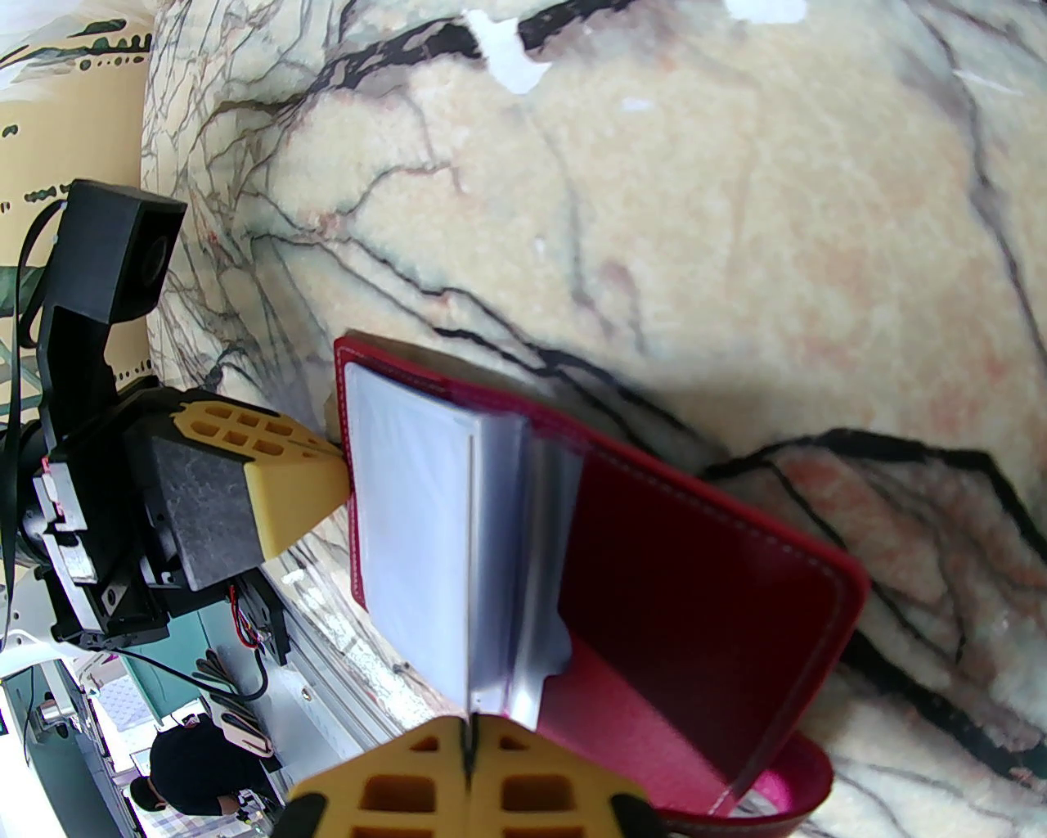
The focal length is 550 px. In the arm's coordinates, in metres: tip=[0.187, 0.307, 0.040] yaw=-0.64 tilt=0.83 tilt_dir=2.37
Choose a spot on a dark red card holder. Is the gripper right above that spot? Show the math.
Dark red card holder: at (696, 574)
Where the gripper would land: (584, 623)
Offset right in the image ≈ 0.021 m
Offset up in the image ≈ 0.023 m
Image right, in the arm's axes = (cos(yaw), sin(yaw)) = (cos(-0.64), sin(-0.64)) = (0.802, -0.597)
Image up, in the arm's axes = (-sin(yaw), cos(yaw)) = (0.597, 0.802)
Move = offset right · image right + offset up · image up = 0.021 · (0.802, -0.597) + 0.023 · (0.597, 0.802) = (0.031, 0.006) m
New position = tip + move = (0.187, 0.307) + (0.031, 0.006) = (0.218, 0.313) m
Length of the move = √(0.031² + 0.006²) = 0.032 m
Lined up (within 0.02 m)? 0.032 ≥ 0.02, so no
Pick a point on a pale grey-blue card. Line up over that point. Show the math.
Pale grey-blue card: at (408, 524)
Where the gripper would land: (584, 623)
Offset right in the image ≈ -0.060 m
Offset up in the image ≈ -0.002 m
Image right, in the arm's axes = (cos(yaw), sin(yaw)) = (cos(-0.64), sin(-0.64)) = (0.802, -0.597)
Image up, in the arm's axes = (-sin(yaw), cos(yaw)) = (0.597, 0.802)
Move = offset right · image right + offset up · image up = -0.060 · (0.802, -0.597) + (-0.002) · (0.597, 0.802) = (-0.049, 0.034) m
New position = tip + move = (0.187, 0.307) + (-0.049, 0.034) = (0.138, 0.341) m
Length of the move = √((-0.049)² + 0.034²) = 0.060 m
Lined up before the move (within 0.02 m)? 0.060 ≥ 0.02, so no
